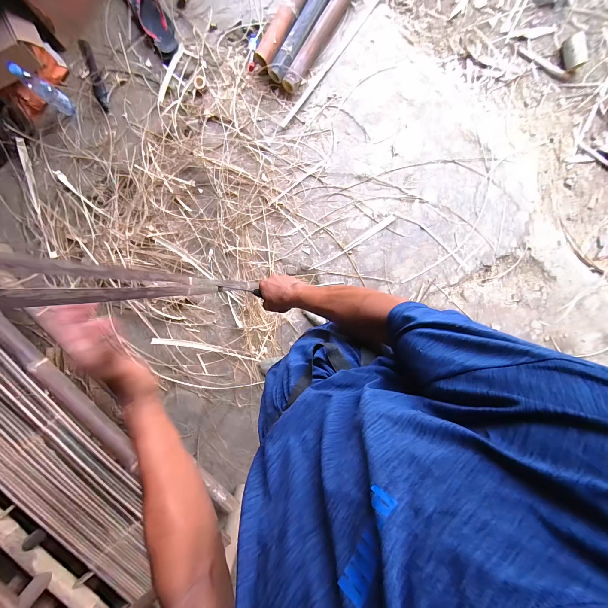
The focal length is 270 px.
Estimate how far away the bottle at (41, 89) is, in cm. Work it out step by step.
Edges: (6, 65), (75, 112)
Actual span ~ 34.0 cm
Span in the image = sqrt((75 - 6)**2 + (112 - 65)**2) = 83 px
Distance from the camera = focal length * actual span / span in the image = 270 * 34.0 / 83 = 110.6 cm
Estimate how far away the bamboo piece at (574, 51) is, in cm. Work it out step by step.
Edges: (574, 34), (574, 71)
Actual span ~ 15.9 cm
Span in the image = 71 - 34 = 37 px
Distance from the camera = focal length * actual span / span in the image = 270 * 15.9 / 37 = 116.0 cm
